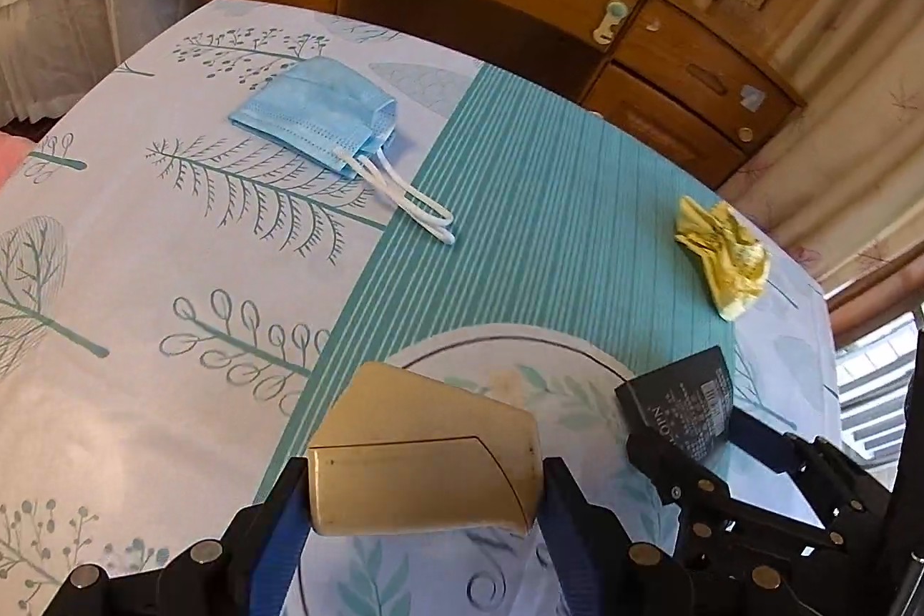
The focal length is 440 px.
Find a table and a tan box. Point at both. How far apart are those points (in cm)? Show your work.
Table: pixel (85, 415), depth: about 14.4 cm
Tan box: pixel (421, 458), depth: about 10.4 cm
Gap across the image: about 14.0 cm
Depth gap = 14.4 - 10.4 = 4.0 cm
Straight-line distance = sqrt(gap across the image^2 + depth gap^2) = sqrt(14.0^2 + 4.0^2) = 14.6 cm
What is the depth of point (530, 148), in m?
0.251
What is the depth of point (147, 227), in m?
0.179
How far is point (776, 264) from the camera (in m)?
0.290
